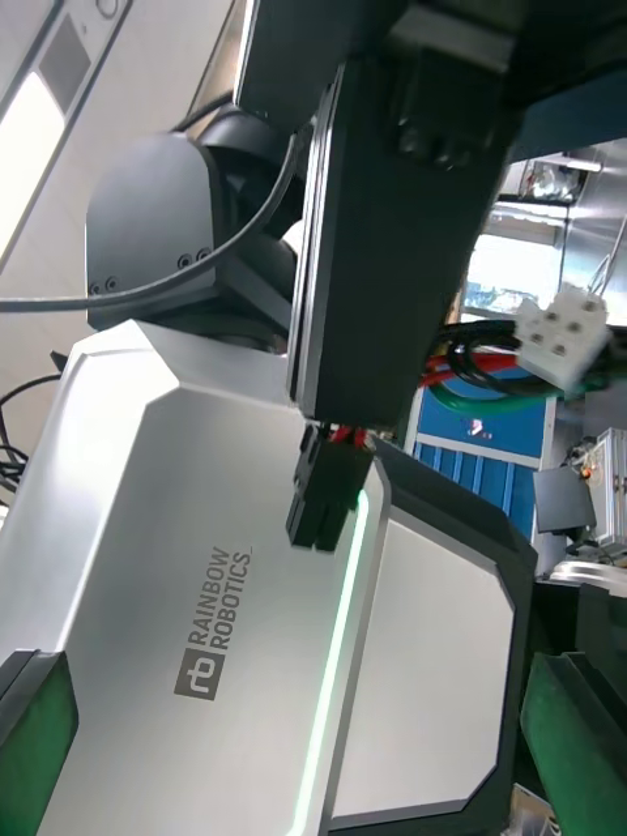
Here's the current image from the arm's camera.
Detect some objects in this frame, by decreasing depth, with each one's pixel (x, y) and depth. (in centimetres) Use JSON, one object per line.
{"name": "black cable connector", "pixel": [329, 476], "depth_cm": 10.4}
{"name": "white cable connector", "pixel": [559, 342], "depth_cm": 8.7}

